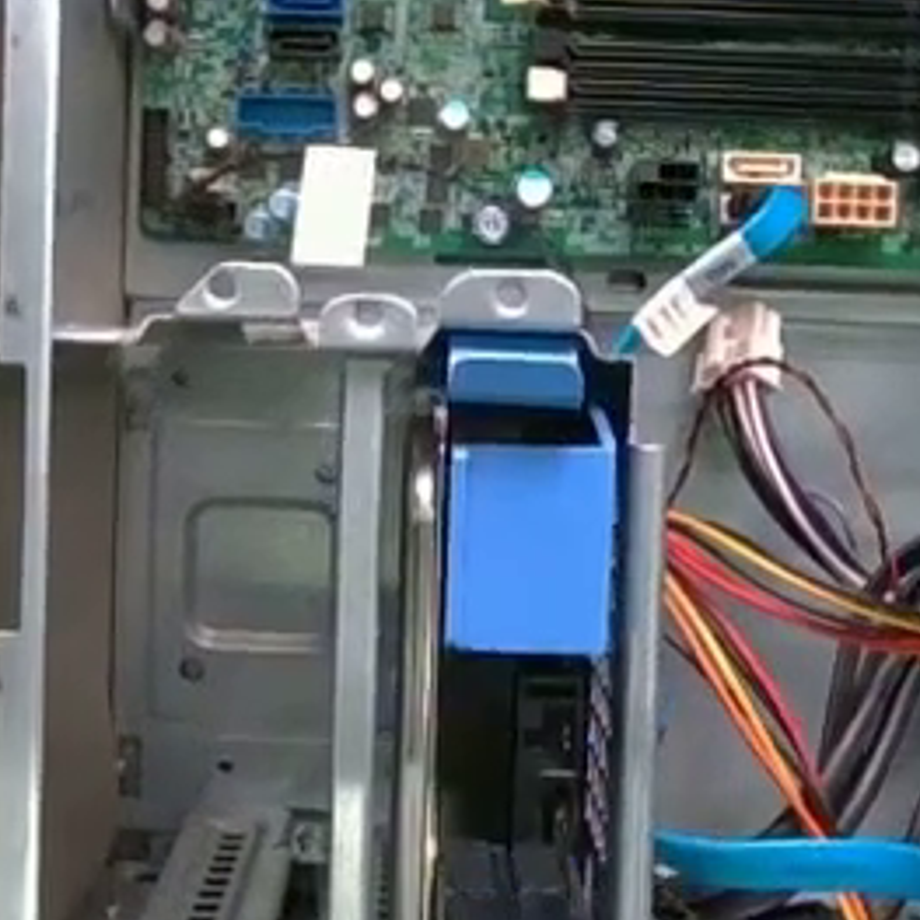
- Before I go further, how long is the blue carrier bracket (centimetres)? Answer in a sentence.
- Measured end to end, the blue carrier bracket is approximately 4.1 cm.
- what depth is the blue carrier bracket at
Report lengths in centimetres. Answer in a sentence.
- The z-distance from the camera to the blue carrier bracket is 17.5 cm.
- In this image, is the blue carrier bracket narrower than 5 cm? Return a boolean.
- true
